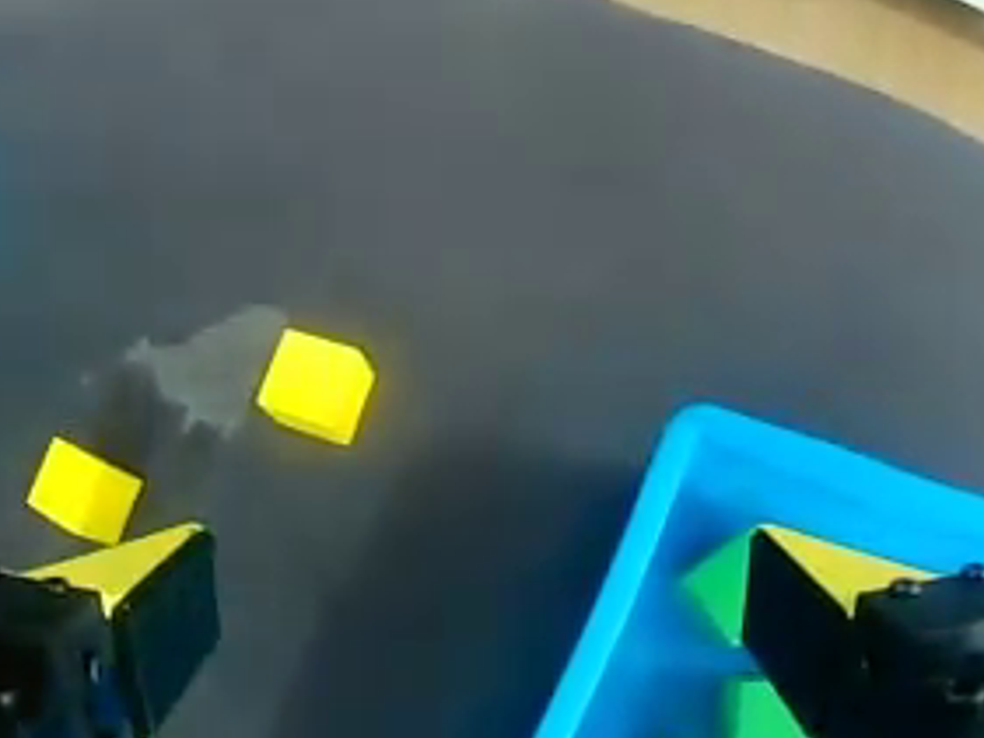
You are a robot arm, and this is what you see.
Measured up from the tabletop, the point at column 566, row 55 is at 0 millimeters.
